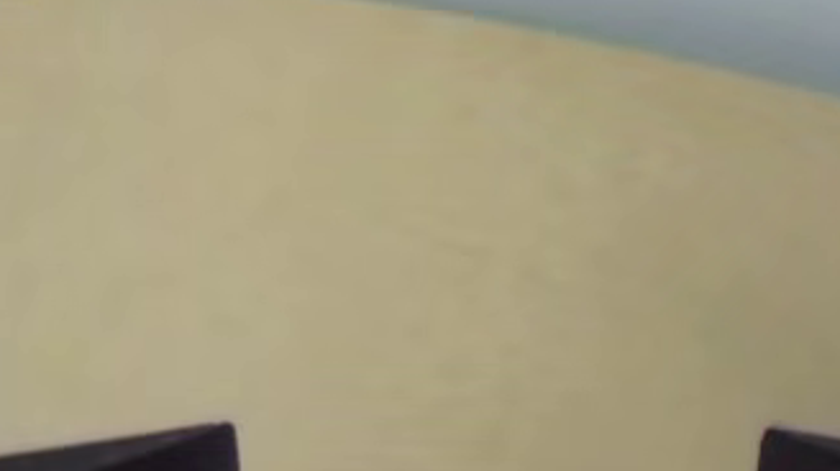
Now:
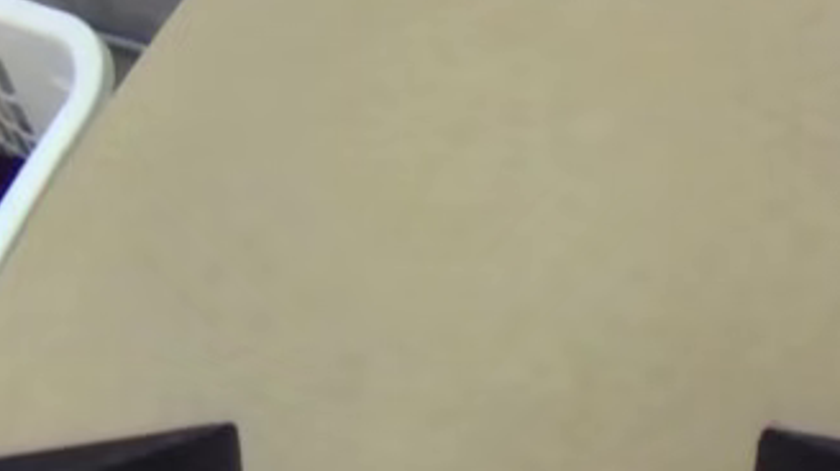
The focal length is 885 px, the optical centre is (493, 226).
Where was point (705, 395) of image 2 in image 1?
out of view
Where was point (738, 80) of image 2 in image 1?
[385, 201]
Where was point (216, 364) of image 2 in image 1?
out of view
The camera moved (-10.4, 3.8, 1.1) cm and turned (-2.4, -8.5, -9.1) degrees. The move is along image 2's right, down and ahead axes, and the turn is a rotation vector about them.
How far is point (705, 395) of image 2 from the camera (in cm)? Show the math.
Match in image 1: out of view, so can't triangulate
Estimated depth ≈ 34.3 cm
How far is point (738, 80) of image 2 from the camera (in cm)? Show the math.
Match in image 1: (385, 201)
Lens distortion: too large to triangulate
Estimated depth ≈ 41.5 cm
